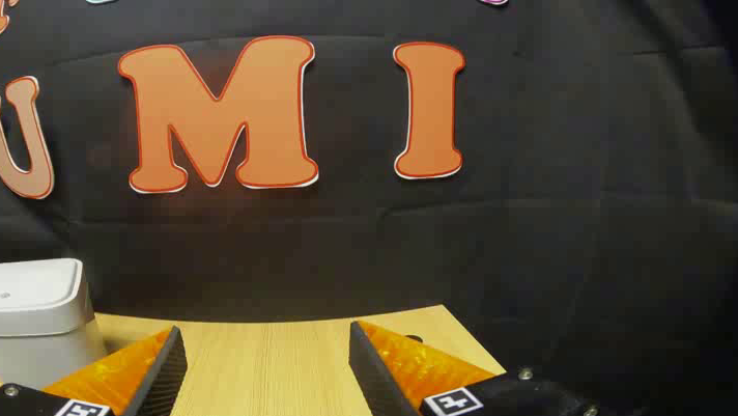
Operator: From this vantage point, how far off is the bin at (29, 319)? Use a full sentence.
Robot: In this image, the depth of the bin at (29, 319) is roughly 0.240 m.
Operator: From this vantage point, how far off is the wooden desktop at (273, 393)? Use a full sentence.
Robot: In this image, the depth of the wooden desktop at (273, 393) is roughly 0.472 m.
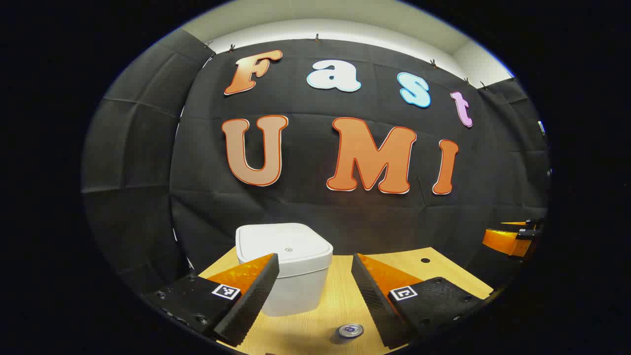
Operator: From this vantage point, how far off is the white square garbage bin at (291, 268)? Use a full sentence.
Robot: In this image, the depth of the white square garbage bin at (291, 268) is roughly 0.269 m.
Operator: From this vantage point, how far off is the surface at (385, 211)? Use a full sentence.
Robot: In this image, the depth of the surface at (385, 211) is roughly 0.639 m.
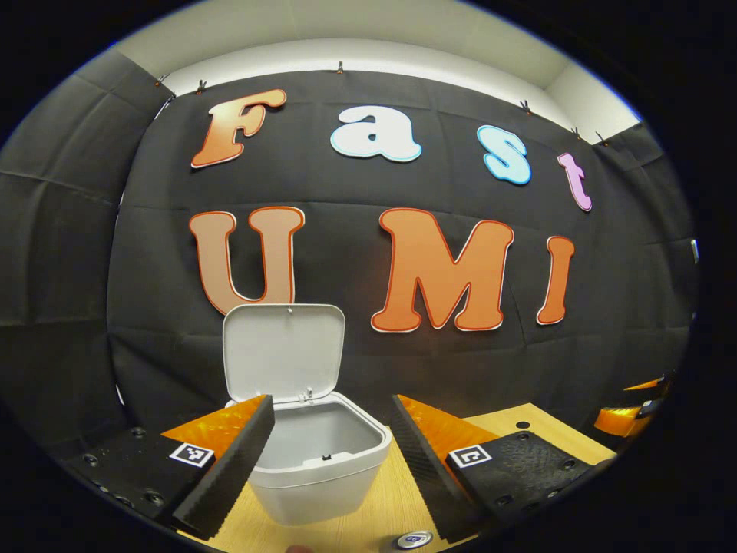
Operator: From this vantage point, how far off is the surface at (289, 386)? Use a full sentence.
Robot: In this image, the depth of the surface at (289, 386) is roughly 0.384 m.
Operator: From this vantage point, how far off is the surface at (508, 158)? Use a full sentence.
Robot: In this image, the depth of the surface at (508, 158) is roughly 0.569 m.
